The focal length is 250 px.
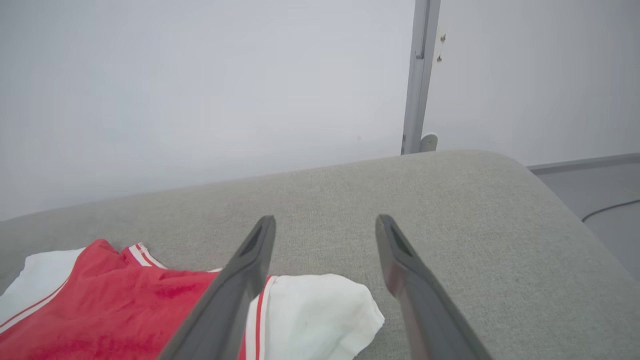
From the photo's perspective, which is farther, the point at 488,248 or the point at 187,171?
the point at 187,171

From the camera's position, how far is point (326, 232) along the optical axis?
31.6cm

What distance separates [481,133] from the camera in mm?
653

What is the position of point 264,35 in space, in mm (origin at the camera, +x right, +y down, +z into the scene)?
(-97, -253, 433)

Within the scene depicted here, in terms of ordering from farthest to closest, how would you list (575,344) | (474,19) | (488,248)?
(474,19) > (488,248) > (575,344)

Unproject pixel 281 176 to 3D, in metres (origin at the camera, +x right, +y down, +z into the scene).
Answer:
(-0.066, -0.003, 0.426)

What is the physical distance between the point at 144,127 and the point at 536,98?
92.4 centimetres

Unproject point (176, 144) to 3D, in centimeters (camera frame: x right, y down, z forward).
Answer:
(-32.2, -7.7, 55.2)

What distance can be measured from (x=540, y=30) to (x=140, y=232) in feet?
2.776

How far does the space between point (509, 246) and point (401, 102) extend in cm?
36.7

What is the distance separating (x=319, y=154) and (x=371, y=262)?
0.368 meters

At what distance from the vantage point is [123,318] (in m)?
0.224

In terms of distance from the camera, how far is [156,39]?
1.364 ft

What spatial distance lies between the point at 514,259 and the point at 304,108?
43.5cm

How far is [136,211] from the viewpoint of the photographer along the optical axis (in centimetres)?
41.0

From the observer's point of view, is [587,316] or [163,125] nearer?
[587,316]

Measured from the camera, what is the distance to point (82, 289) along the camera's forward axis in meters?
0.260

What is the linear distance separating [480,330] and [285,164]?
19.32 inches

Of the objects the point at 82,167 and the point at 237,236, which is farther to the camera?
the point at 82,167

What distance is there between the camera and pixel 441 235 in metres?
0.294

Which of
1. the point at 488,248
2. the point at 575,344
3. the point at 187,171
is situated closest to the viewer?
the point at 575,344

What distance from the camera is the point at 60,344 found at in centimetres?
20.6

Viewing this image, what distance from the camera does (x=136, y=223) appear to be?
385 mm
